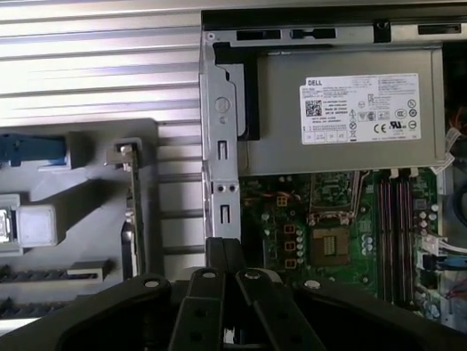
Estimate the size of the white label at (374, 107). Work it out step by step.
True size ≈ 7.7 cm
Edges: (300, 111), (418, 106)
Apparent size = √((418 − 300)² + (111 − 106)²) = 118 px
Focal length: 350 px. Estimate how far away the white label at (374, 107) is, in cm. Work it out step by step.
Distance from the camera = focal length × true size ÷ apparent size = 350 × 7.7 ÷ 118 = 22.8 cm
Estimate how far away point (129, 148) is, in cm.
31.1
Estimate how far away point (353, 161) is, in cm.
22.4
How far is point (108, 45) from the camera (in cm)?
37.5
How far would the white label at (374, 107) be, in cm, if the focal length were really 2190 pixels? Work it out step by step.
Distance from the camera = focal length × true size ÷ apparent size = 2190 × 7.7 ÷ 118 = 142.9 cm
